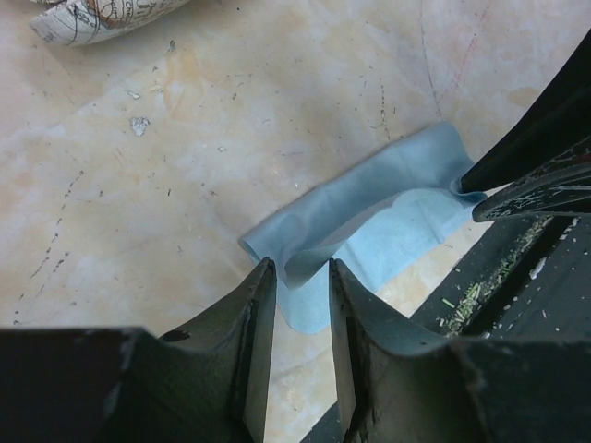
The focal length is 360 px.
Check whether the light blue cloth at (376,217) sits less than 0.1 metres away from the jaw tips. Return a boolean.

True

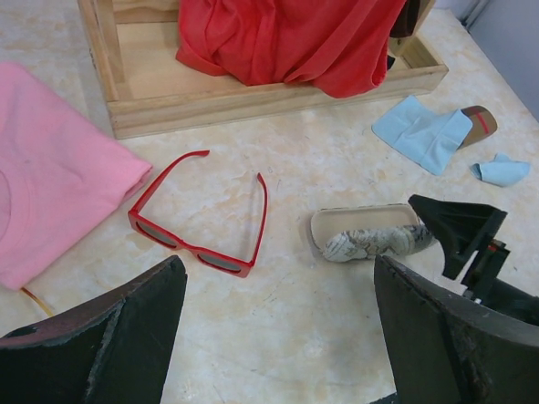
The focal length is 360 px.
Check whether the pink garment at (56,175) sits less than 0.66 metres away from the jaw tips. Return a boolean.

True

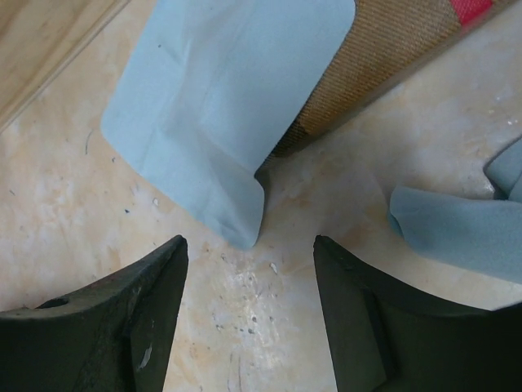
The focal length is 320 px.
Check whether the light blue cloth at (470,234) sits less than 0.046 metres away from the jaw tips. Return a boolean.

False

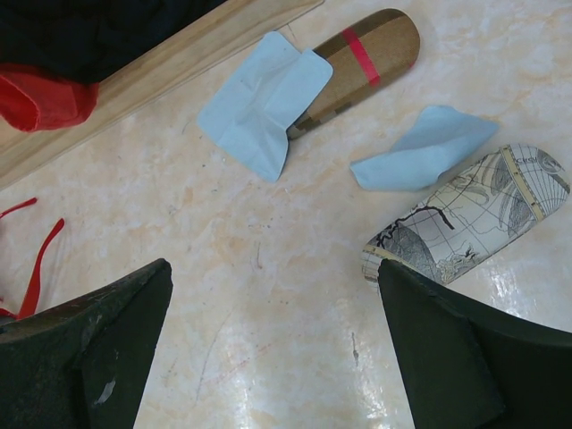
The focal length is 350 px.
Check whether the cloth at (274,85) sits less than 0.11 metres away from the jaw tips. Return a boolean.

False

